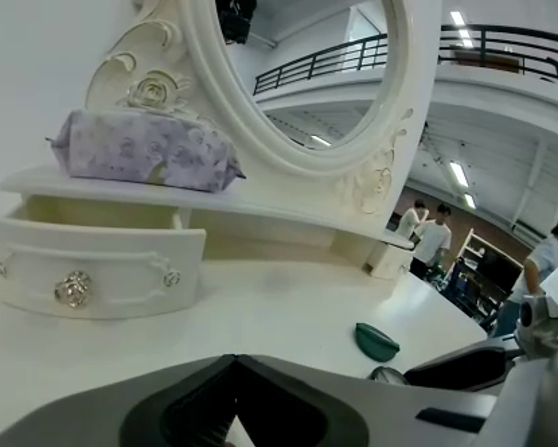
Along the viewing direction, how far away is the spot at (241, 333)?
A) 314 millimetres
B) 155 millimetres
B

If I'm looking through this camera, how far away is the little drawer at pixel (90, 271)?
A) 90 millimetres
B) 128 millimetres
A

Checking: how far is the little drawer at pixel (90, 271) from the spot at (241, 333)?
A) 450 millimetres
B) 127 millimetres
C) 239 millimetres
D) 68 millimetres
B

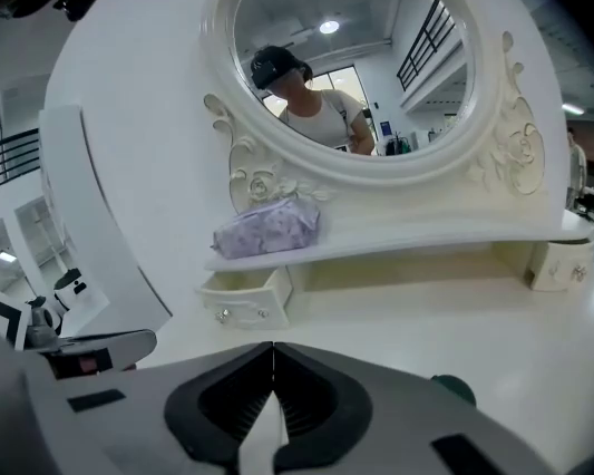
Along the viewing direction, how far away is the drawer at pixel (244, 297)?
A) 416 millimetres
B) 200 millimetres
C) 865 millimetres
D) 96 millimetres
B

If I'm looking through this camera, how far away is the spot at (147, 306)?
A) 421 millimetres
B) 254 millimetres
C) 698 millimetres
C

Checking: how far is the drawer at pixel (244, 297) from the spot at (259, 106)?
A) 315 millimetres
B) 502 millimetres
A

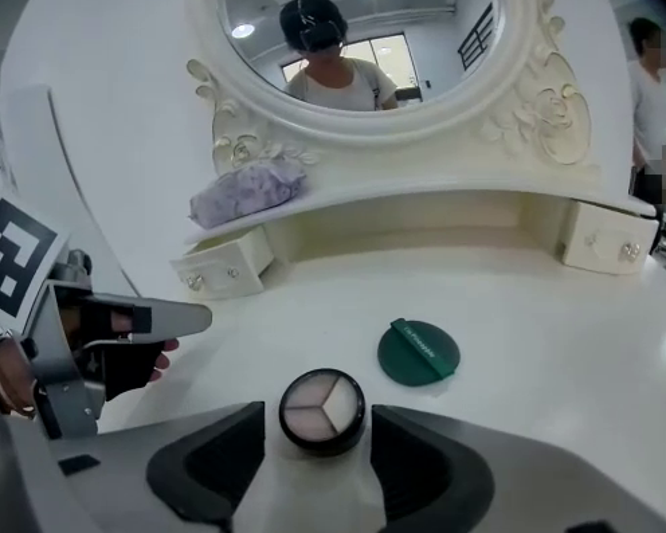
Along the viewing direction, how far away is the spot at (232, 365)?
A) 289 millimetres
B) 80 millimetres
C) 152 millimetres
C

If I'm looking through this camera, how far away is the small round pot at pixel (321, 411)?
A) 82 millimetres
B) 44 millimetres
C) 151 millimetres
A

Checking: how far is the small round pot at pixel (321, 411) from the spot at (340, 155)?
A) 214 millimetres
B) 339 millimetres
B

